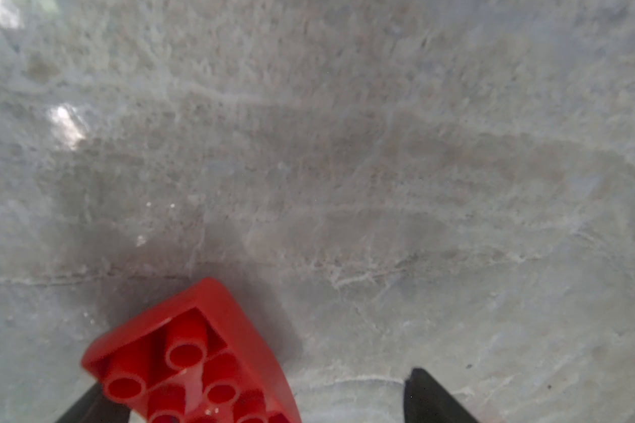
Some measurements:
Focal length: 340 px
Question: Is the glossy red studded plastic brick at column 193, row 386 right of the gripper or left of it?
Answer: Looks like left.

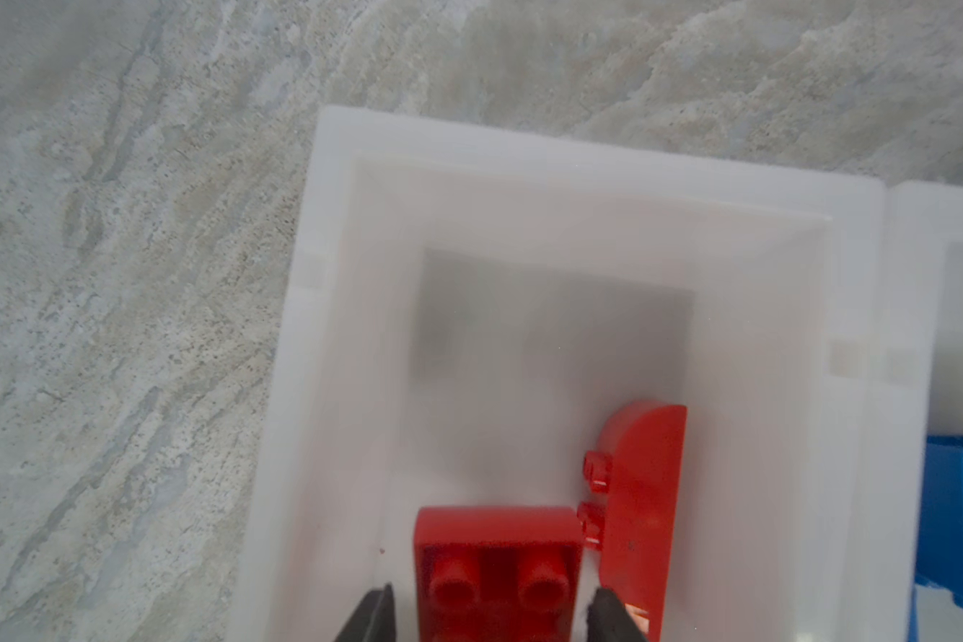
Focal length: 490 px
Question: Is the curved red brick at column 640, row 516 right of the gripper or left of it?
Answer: Looks like right.

